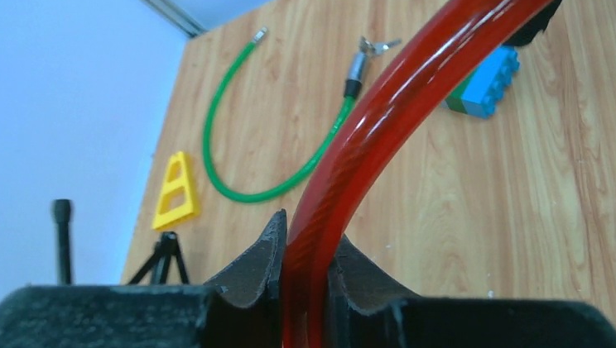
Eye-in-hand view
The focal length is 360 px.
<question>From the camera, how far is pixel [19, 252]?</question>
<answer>508 mm</answer>
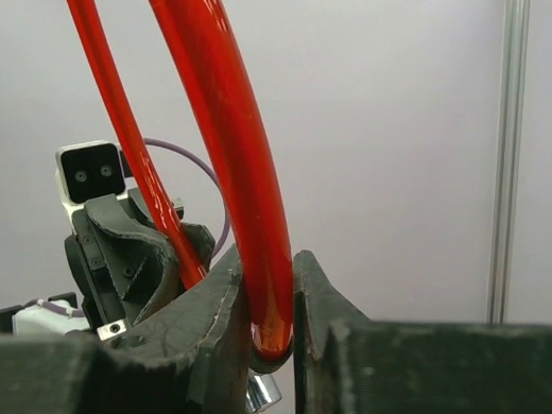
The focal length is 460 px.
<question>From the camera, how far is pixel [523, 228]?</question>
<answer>908 mm</answer>
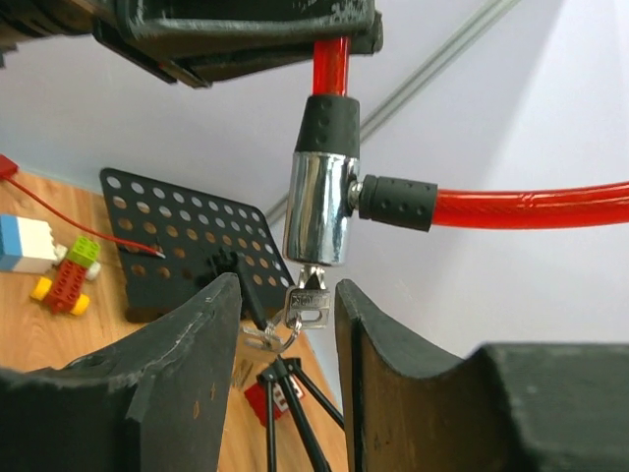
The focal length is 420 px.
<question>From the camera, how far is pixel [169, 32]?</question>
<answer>141 mm</answer>
